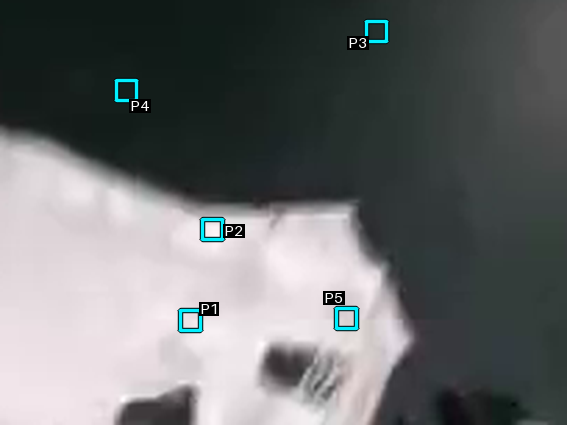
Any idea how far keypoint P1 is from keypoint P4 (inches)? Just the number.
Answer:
5.8
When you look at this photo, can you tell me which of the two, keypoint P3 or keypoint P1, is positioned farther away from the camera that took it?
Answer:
keypoint P3
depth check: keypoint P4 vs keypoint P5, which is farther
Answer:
keypoint P4
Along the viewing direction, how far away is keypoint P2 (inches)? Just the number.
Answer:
13.8
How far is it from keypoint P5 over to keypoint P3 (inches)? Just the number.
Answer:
8.2
